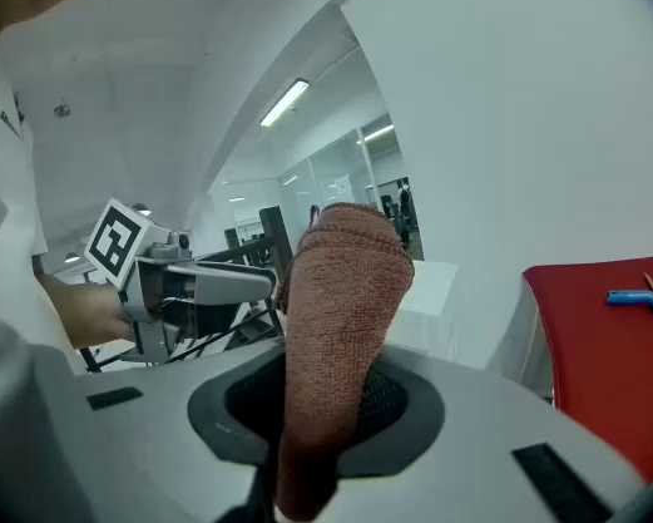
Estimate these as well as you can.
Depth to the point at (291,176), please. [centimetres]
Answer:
Around 400.5 centimetres
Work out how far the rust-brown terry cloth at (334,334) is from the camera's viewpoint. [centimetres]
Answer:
Around 7.2 centimetres
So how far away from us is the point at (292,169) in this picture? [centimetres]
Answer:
Around 388.9 centimetres
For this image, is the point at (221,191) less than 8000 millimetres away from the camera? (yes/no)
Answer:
Yes
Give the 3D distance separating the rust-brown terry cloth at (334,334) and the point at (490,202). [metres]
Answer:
Around 0.742 metres
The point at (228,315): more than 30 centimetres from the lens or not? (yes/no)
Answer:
No
